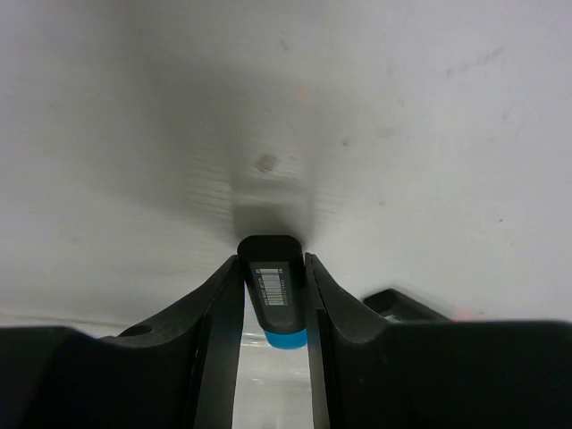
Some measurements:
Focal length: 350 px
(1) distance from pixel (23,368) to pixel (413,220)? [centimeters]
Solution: They're about 13.7 centimeters apart.
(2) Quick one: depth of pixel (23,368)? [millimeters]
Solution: Its depth is about 31 millimeters.
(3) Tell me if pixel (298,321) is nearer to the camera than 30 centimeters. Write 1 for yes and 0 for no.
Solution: 1
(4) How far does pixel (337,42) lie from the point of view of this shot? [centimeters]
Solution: About 8.6 centimeters.
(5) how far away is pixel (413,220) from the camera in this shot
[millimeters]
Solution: About 145 millimeters from the camera.
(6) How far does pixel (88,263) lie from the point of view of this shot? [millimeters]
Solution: 165 millimeters from the camera.
